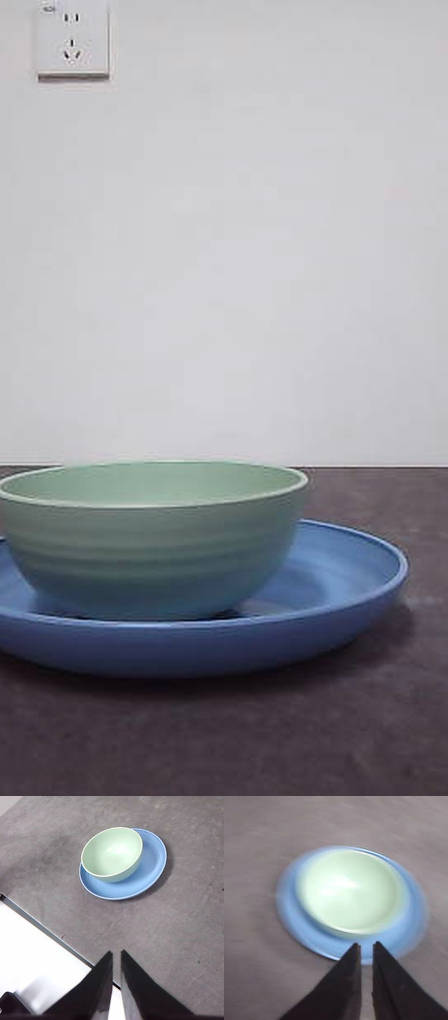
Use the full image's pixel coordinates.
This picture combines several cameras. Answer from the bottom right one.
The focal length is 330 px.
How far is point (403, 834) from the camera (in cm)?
61.4
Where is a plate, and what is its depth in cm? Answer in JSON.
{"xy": [295, 920], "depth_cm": 44.8}
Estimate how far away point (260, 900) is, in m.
0.471
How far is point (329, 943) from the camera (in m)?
0.433
